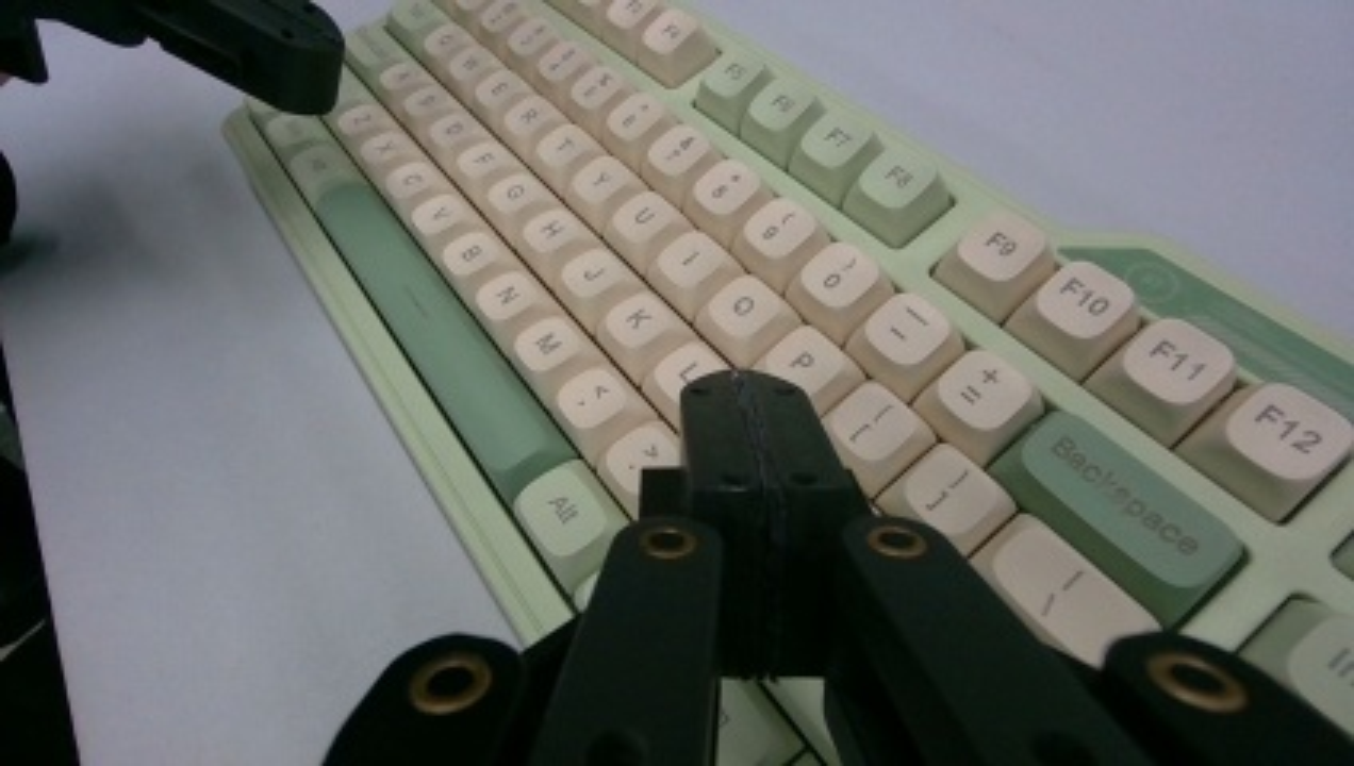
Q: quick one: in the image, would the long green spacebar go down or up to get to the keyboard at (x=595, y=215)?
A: Up.
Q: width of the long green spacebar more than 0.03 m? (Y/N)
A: N.
